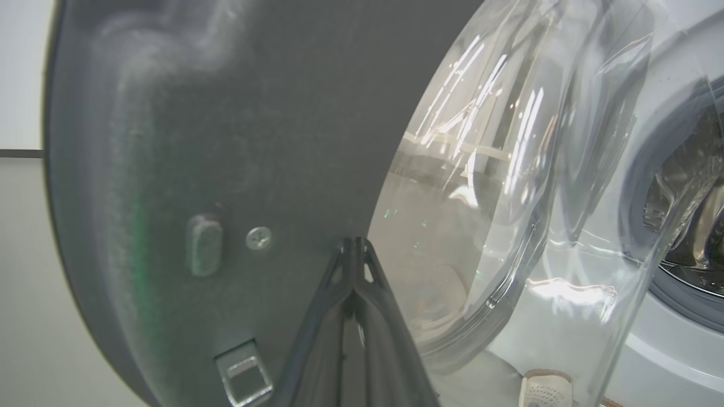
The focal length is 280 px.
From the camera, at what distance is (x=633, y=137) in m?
0.319

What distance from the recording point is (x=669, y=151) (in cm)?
30.2

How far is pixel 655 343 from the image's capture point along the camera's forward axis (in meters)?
0.359

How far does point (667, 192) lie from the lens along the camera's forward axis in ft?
1.042

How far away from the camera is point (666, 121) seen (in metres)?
0.294

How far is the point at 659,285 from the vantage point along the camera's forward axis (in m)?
0.347

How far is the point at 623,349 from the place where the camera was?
386 millimetres

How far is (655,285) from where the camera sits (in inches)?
13.77

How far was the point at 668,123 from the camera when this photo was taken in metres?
0.293

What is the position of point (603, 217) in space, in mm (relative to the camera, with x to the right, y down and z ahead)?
(323, 27, 361)

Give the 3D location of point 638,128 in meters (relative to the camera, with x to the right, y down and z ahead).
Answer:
(0.325, -0.081, 0.312)
